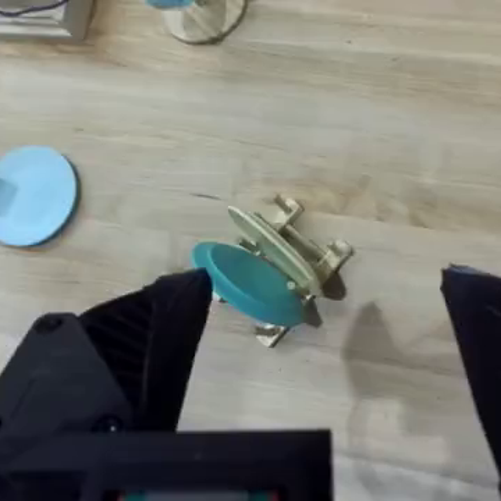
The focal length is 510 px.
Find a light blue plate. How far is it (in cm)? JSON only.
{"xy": [31, 187], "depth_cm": 57.0}
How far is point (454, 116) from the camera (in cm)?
52.0
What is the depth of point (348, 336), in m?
0.494
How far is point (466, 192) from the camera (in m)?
0.503
